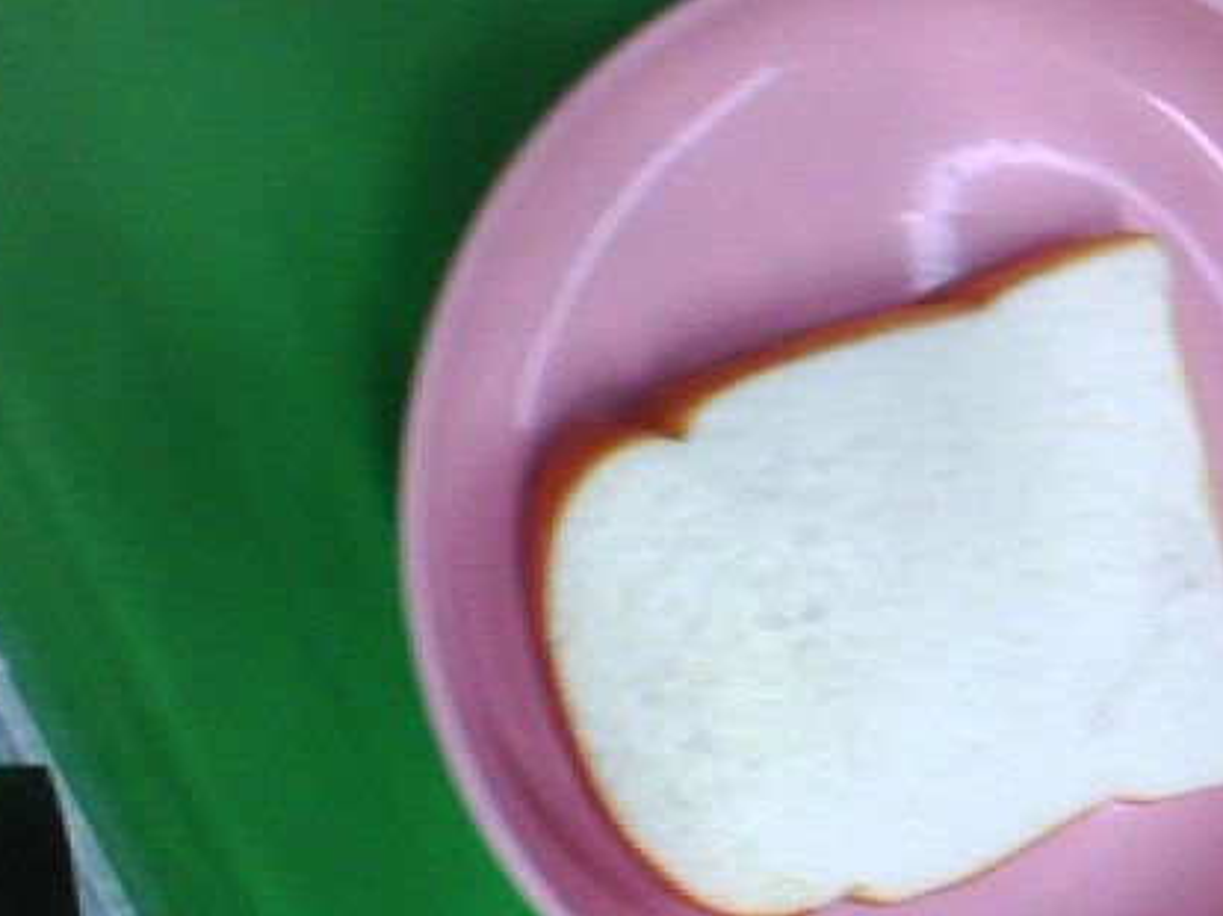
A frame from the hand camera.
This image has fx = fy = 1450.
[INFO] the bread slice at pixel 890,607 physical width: 5 in.
